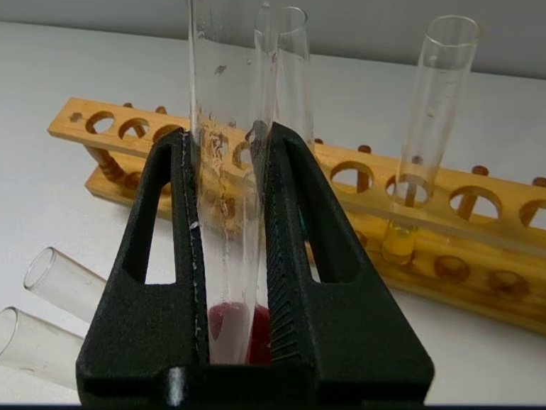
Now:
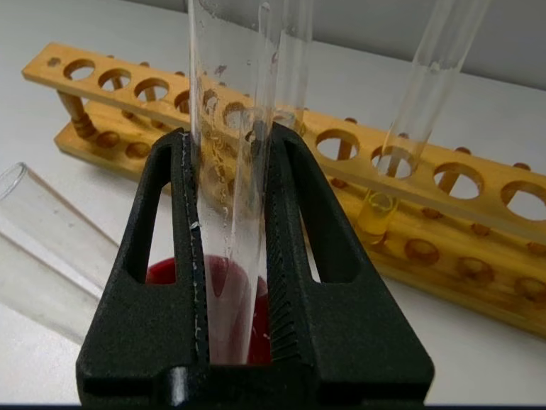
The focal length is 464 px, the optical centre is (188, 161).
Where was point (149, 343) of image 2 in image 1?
on the gripper
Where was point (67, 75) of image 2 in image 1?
[90, 128]
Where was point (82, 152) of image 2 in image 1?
[112, 195]
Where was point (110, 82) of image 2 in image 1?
[131, 129]
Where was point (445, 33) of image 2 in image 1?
[436, 81]
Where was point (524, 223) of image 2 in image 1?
out of view
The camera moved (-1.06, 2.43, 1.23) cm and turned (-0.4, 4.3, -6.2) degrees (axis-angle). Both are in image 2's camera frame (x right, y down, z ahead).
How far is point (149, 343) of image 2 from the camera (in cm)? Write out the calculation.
Match in image 1: it moves with the camera, so can't triangulate
Depth: about 8.1 cm
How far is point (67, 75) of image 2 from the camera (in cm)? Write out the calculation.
Match in image 1: (90, 128)
Lens distortion: small
Corrected for the turn = (90, 128) rotated by (0.4, -4.3, 6.2) degrees = (57, 112)
Disparity in y = 112 - 75 = 37 px
Pixels from centre = 112 - 161 = -49 px
Depth = (focal length * move down - pixels from centre * move ahead) / disparity = (464 * 2.43 - (-49) * 1.23) / 37 = (1127.52 - (-60.27)) / 37 = 1187.79 / 37 = 32.1 cm
